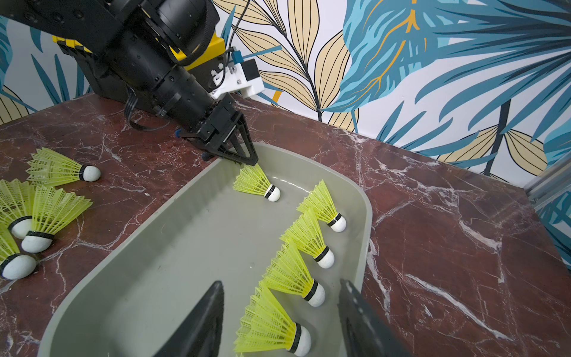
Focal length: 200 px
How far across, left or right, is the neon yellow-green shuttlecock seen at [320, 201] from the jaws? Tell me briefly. Roughly 60 mm to the right.
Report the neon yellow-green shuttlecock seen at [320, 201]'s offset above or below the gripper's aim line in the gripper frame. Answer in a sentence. It's 86 mm down in the gripper's frame.
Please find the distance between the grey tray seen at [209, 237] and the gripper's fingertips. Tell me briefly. approx 243 mm
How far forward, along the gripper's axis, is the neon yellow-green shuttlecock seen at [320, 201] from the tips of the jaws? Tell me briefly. Approx. 204 mm.
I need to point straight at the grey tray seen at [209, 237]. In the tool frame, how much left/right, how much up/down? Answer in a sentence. It's 112 mm to the left and 128 mm down.
